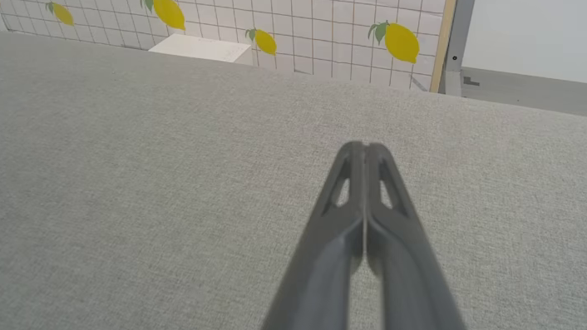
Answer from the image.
Let me know the depth of the spot at (x=476, y=161). Measure in cm. No need to be exact. Write numbers in words.
Thirty-three centimetres

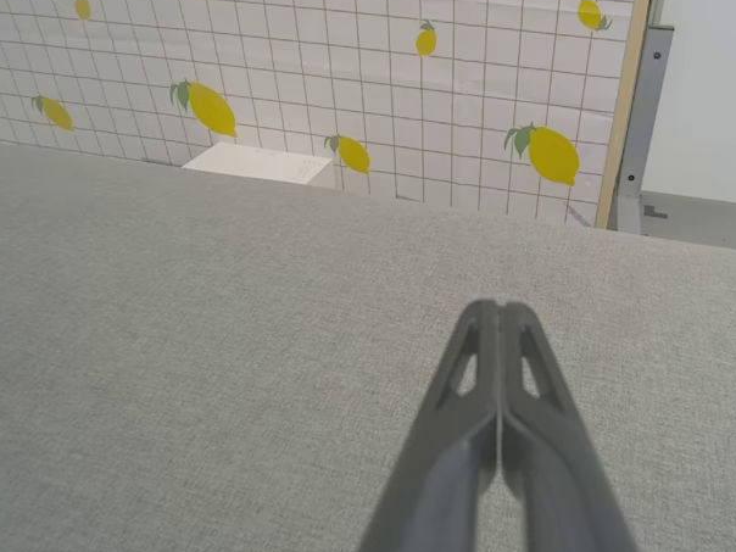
Let me know the depth of the spot at (x=612, y=239). Measure in cm. No need to be exact. Write numbers in words.
Forty-two centimetres

